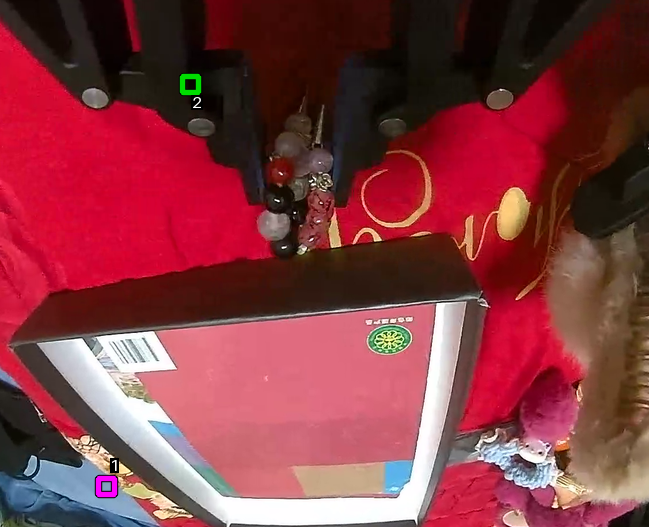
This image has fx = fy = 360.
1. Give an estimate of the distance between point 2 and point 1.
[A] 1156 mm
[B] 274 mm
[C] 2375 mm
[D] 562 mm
D
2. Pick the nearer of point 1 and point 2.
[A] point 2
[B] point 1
A
